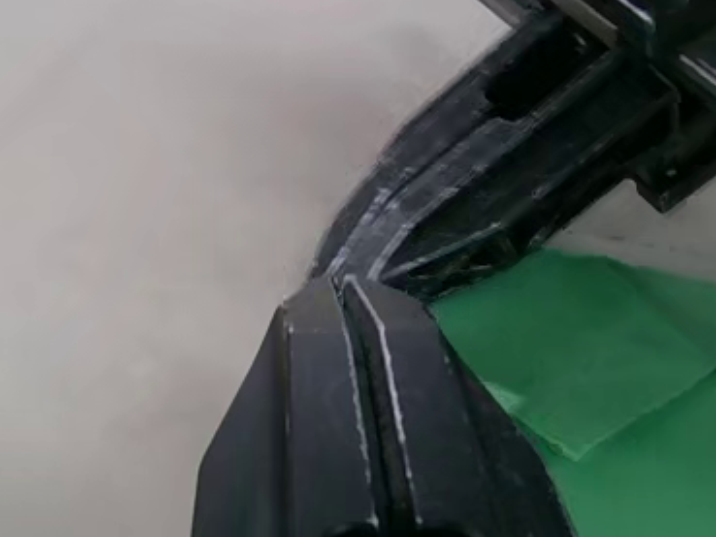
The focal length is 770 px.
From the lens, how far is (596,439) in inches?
5.51

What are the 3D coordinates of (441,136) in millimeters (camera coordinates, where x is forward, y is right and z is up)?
(133, 14, 23)

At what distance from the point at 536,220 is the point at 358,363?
0.069m

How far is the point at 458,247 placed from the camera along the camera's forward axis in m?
0.131

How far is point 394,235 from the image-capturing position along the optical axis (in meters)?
0.130

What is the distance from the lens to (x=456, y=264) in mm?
132

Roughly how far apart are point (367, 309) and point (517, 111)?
71 millimetres

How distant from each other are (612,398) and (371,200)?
0.185 ft

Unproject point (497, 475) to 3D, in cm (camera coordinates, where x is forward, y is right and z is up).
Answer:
(6.5, 1.1, -1.7)

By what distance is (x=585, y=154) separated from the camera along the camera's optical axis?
13.0cm

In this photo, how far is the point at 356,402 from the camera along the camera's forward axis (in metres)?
0.067

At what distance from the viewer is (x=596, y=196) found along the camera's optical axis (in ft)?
0.438

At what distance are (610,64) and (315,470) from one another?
9.4cm

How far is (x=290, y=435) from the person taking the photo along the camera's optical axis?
0.063 meters

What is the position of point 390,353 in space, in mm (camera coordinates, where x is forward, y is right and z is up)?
(73, 3, -8)

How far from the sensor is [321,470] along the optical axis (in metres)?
0.061
